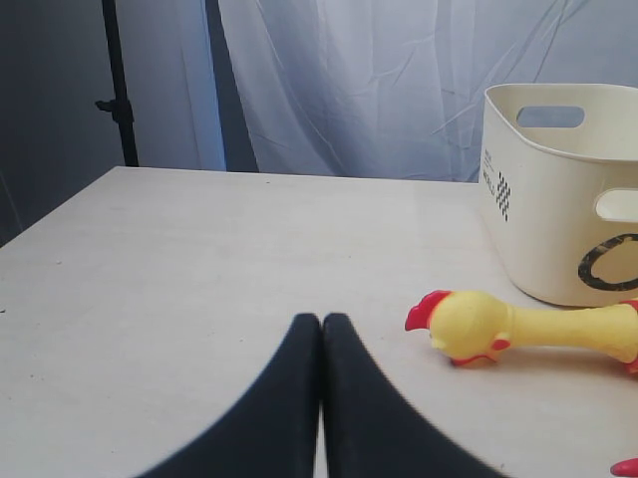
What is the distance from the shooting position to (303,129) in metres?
0.945

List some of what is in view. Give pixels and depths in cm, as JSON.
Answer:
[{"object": "dark stand pole", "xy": [119, 91], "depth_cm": 80.2}]

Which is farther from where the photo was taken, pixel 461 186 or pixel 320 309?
pixel 461 186

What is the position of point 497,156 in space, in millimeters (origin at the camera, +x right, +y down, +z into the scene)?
(174, -58, 476)

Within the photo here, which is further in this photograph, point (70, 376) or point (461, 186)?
point (461, 186)

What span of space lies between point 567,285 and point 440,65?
0.460 m

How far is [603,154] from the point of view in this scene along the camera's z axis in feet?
1.882

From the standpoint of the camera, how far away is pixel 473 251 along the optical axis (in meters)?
0.524

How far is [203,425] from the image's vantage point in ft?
1.101

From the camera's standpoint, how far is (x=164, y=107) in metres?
1.110

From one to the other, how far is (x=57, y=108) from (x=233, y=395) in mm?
924

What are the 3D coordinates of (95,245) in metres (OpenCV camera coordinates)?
(-0.247, 0.032, 0.549)

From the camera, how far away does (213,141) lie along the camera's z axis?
1.111 m

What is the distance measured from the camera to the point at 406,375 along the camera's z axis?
0.372 meters

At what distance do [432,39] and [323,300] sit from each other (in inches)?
19.38

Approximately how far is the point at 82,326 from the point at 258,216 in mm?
237

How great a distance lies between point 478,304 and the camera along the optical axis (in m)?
0.352
